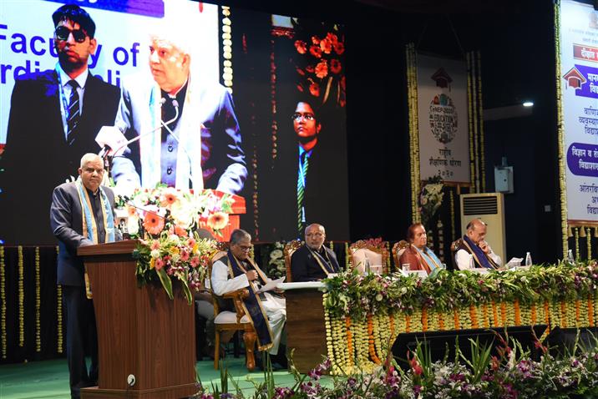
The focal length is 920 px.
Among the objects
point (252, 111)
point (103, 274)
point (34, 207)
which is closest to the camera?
point (103, 274)

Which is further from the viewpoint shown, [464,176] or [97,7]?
[464,176]

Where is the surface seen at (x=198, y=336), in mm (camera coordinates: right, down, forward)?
(-903, 1232, 8219)

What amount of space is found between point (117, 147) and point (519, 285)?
3709 millimetres

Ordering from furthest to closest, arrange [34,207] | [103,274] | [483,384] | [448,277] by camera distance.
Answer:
1. [34,207]
2. [448,277]
3. [103,274]
4. [483,384]

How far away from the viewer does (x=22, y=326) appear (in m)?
7.66

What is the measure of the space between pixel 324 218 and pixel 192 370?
16.1 ft

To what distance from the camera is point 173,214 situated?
8.42 meters

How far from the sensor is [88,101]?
8.00m

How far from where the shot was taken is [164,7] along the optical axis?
848 centimetres

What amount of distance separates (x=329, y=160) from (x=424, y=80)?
6.03 feet

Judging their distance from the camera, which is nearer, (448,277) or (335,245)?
(448,277)

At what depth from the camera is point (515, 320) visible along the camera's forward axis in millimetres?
6664

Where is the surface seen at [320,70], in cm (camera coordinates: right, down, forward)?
(22, -136, 965)

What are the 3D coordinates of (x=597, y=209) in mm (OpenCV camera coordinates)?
(3566, 125, 10945)

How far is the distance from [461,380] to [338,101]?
6.88 meters

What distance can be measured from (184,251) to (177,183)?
4.01 metres

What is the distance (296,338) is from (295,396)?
11.3 feet

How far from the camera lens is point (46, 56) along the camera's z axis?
7746 mm

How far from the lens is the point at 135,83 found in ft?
27.2

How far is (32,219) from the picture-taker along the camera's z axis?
299 inches

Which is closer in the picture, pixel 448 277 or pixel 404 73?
pixel 448 277

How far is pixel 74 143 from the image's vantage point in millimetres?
7855
